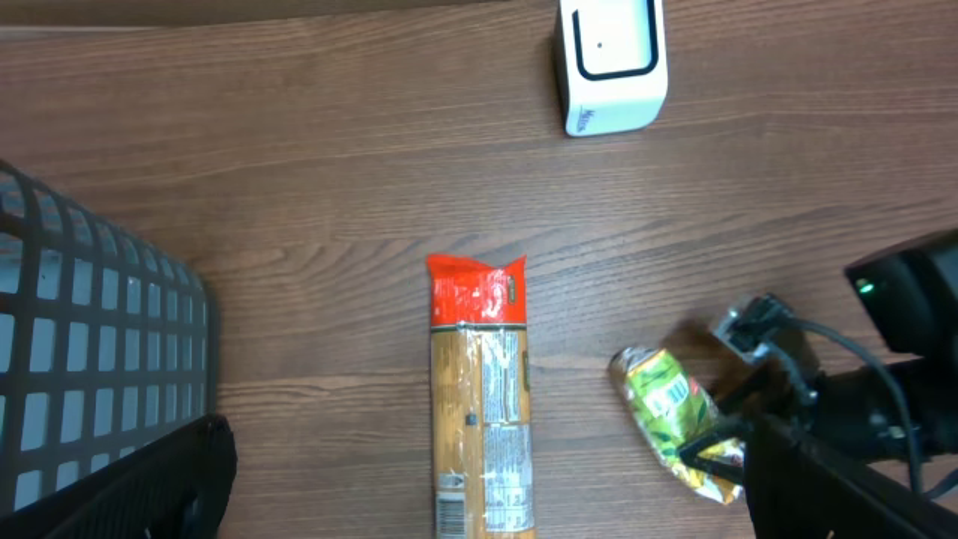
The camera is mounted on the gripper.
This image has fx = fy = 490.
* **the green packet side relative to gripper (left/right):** Right
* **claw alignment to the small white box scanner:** 111mm to the right, 75mm up
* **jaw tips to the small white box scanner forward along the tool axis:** 405mm
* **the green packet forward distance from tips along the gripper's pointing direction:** 229mm
